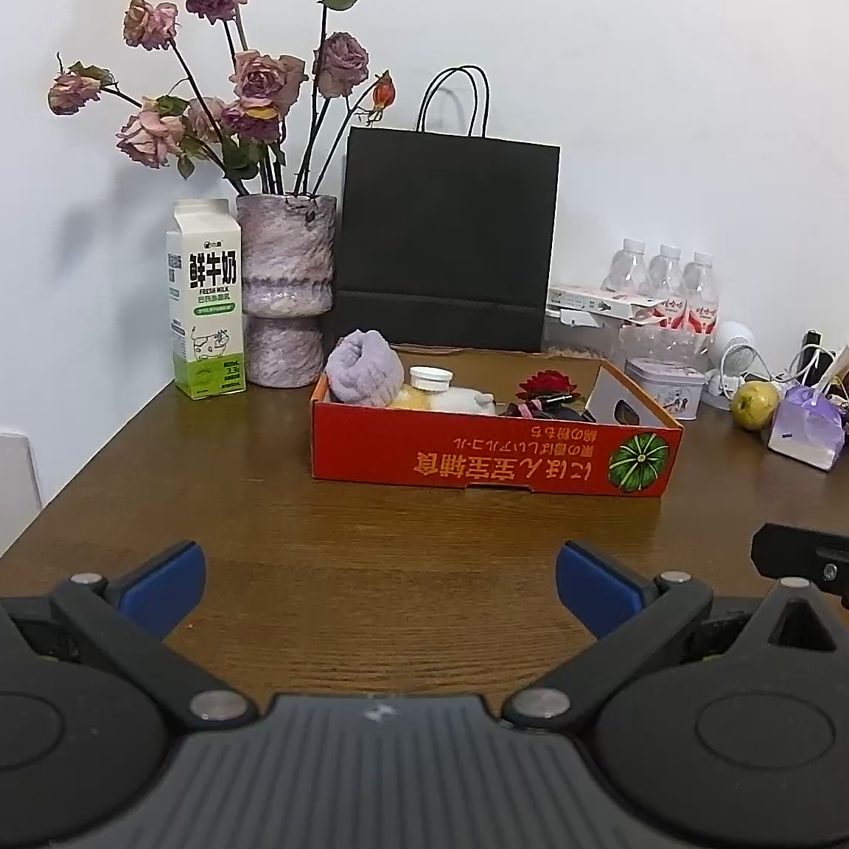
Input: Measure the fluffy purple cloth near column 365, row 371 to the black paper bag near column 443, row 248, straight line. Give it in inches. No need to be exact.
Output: 9 inches
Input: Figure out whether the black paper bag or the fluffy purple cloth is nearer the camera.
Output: the fluffy purple cloth
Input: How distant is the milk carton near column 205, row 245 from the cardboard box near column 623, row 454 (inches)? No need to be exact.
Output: 19 inches
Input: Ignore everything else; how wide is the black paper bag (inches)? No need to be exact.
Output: 10 inches
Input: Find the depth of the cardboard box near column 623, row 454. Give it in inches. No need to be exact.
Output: 18 inches
